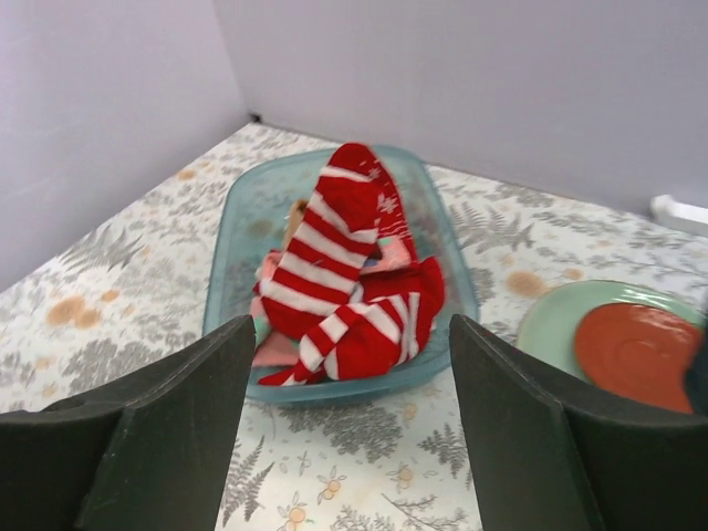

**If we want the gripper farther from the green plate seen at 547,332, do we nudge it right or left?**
left

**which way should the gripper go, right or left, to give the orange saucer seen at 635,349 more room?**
left

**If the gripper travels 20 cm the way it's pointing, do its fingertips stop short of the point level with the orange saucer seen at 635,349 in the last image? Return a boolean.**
false

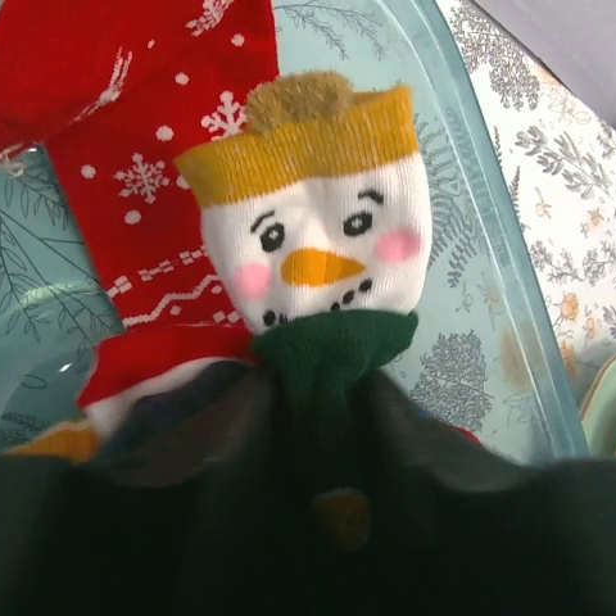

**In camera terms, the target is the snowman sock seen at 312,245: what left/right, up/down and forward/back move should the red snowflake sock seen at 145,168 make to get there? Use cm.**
5.4 to the right, 3.0 down and 4.6 back

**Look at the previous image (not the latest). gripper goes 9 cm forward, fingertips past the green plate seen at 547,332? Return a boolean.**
false

